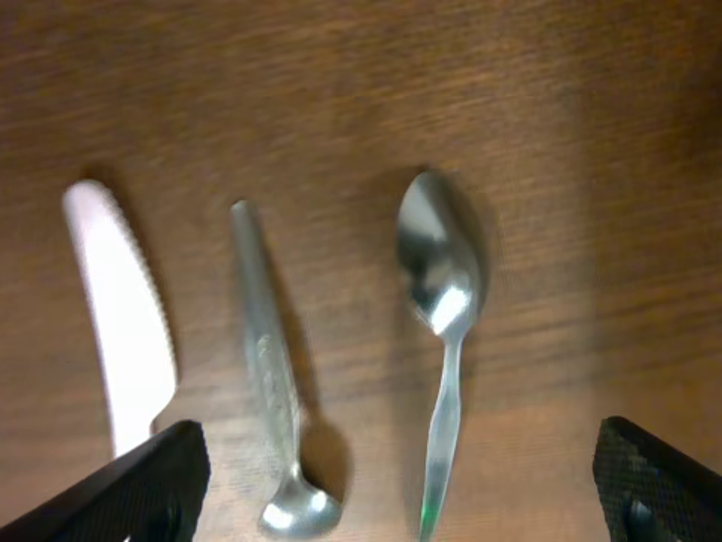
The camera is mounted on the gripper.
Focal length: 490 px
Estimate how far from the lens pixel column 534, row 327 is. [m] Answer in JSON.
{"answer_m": 0.144}
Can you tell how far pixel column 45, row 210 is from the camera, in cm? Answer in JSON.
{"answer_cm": 15.3}
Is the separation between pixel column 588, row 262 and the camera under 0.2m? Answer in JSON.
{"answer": true}
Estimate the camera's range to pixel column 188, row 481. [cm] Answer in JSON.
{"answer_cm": 9.1}
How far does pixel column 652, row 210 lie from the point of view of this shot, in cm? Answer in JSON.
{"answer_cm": 12.7}
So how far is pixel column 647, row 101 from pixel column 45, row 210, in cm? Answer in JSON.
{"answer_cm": 17.1}
